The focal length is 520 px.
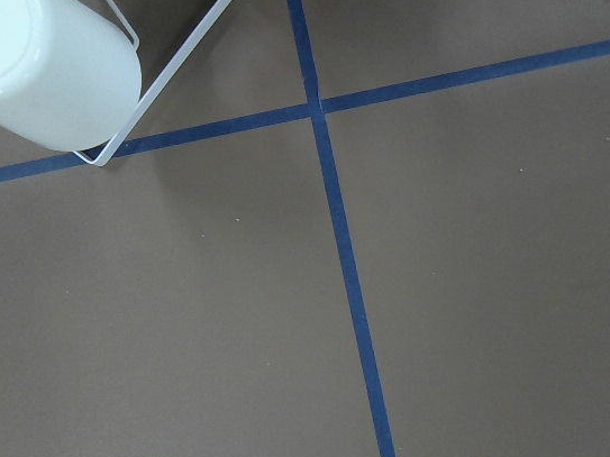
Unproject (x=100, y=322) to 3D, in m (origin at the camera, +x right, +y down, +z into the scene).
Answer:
(-0.141, 0.065, 0.360)

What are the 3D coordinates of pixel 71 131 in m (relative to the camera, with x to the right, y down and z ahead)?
(-0.111, -0.046, 0.249)

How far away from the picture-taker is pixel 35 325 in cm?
36.2

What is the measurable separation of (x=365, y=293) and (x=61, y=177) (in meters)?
0.22

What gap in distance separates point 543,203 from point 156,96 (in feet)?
0.89

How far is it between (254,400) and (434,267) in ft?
0.50

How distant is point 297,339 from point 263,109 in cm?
15.9

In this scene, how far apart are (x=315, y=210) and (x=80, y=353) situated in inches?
7.45

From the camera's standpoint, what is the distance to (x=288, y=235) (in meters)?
0.36

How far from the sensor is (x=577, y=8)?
349 millimetres

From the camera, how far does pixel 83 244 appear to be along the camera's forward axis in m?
0.36

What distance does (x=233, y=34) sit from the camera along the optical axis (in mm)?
358

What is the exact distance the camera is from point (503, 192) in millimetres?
350

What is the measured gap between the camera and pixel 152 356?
359 millimetres

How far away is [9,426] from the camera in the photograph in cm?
36.2

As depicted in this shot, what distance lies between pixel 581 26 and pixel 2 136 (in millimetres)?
403

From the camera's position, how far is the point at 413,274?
0.35 metres

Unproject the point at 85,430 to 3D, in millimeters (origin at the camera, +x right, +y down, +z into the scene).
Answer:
(-151, 139, 360)
